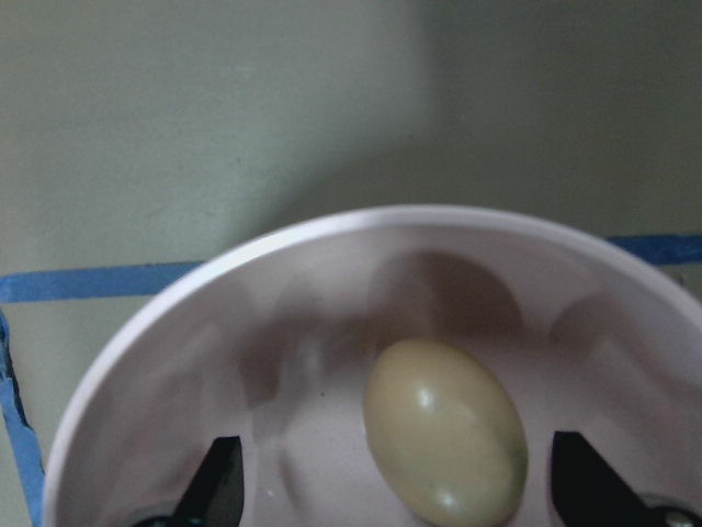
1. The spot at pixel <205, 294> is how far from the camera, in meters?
Looks like 0.098 meters.
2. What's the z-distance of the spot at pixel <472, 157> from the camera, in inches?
That's 5.9 inches.
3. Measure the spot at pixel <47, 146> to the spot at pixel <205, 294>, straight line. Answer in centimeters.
9.1 centimeters
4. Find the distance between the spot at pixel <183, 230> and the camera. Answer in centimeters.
Estimated at 15.6 centimeters.
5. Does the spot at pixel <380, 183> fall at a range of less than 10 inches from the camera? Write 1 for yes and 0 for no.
1
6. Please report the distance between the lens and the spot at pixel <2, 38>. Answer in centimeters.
Close to 14.3 centimeters.
